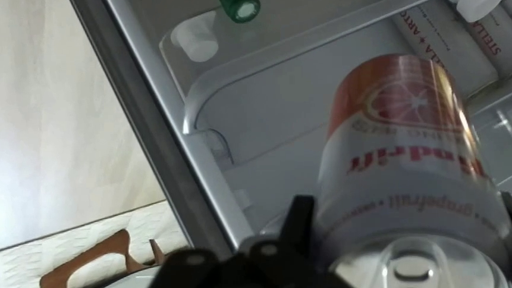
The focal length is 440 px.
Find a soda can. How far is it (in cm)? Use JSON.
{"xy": [415, 235], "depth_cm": 12.4}
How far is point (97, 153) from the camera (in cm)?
216.7
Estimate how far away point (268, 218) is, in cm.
40.0
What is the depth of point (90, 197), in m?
2.486
